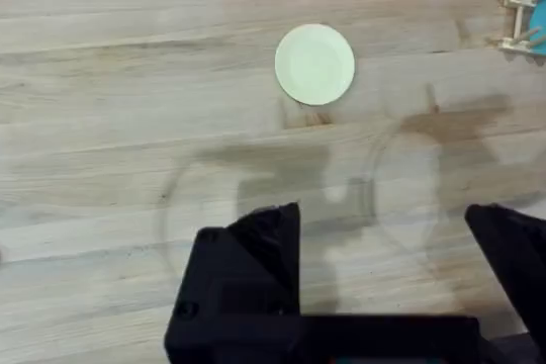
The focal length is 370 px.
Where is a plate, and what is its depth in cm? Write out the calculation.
Position in the image: (315, 59)
Opposite edges: (314, 24), (314, 104)
Apparent span = 104 - 24 = 80 px
Physical span ~ 11.3 cm
Depth = focal length * physical span / apparent span = 370 * 11.3 / 80 = 52.3 cm
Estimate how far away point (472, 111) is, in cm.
56.1
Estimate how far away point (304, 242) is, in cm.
53.9
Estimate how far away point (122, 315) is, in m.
0.52
